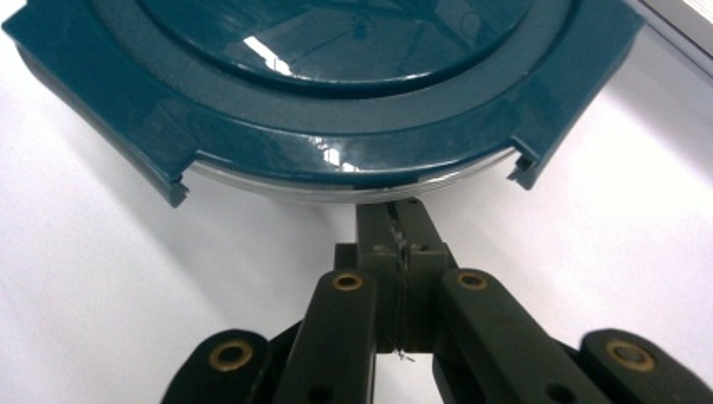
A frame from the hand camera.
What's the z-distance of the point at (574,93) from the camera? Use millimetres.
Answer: 81 mm.
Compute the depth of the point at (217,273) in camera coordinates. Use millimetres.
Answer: 129 mm.
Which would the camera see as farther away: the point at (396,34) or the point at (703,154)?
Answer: The point at (703,154).
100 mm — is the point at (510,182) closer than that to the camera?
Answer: Nope.
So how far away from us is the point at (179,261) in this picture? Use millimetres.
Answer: 130 mm.
